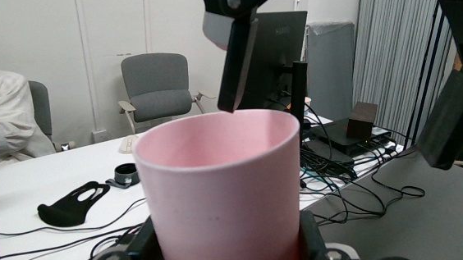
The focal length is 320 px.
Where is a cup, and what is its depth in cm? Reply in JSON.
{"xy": [226, 198], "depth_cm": 9.8}
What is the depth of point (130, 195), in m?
0.833
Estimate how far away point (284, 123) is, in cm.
14.1
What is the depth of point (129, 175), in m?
0.867
